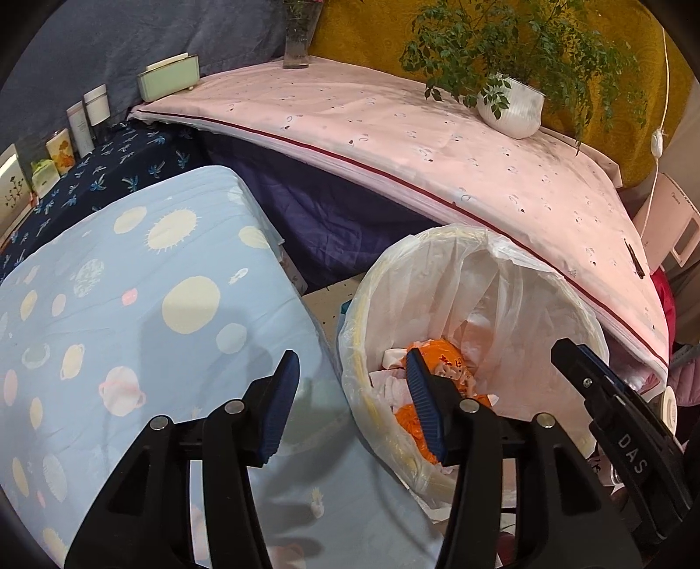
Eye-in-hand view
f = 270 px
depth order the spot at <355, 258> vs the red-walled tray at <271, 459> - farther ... No red-walled tray in this image
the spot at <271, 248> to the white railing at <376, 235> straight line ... White railing not found
